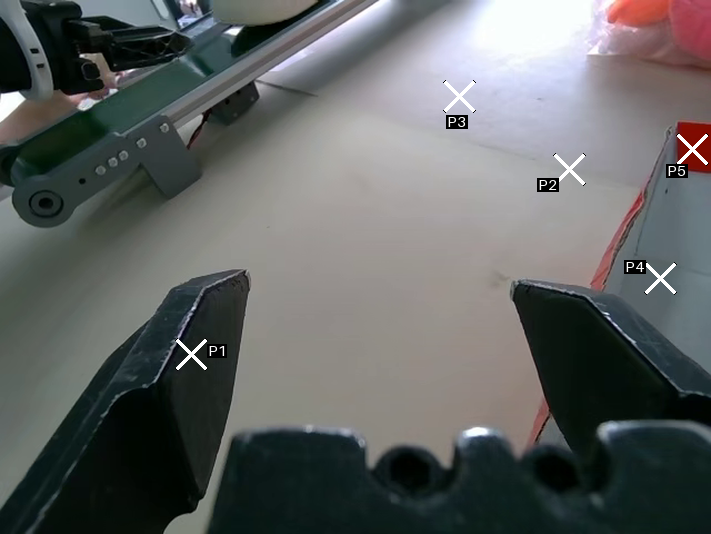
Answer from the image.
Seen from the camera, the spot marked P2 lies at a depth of twenty-nine centimetres.
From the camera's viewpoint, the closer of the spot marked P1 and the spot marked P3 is the spot marked P1.
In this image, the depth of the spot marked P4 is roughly twenty-one centimetres.
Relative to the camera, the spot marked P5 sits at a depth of nineteen centimetres.
